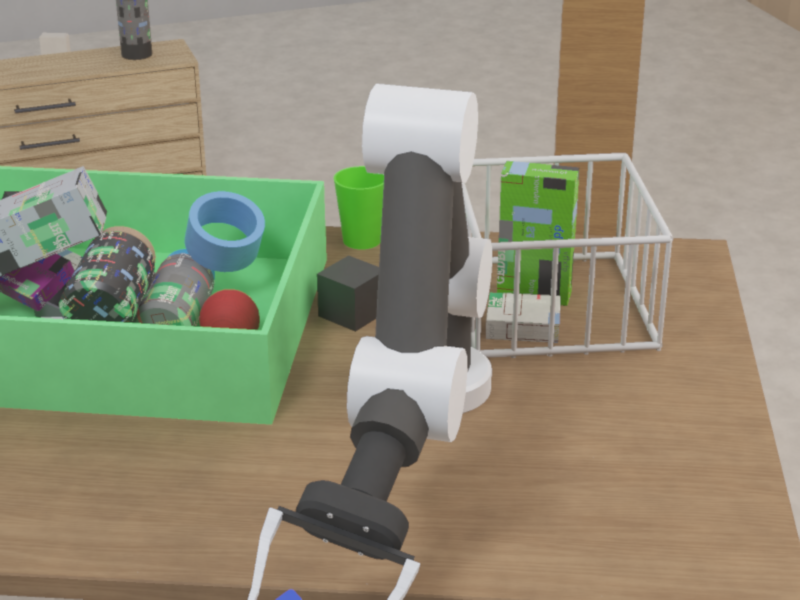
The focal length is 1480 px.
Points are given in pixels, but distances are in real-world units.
Point (487,260) and point (719,126): distance?
2.93 m
What is the depth value of the cup @ (359,206)?
2.02 m
Range to the block @ (348,293)?
1.85 m
How far do you reckon the block @ (348,293) is from the box @ (37,281)?
0.39 m
Depth of the box @ (37,281) from the viewer?
1.86 m
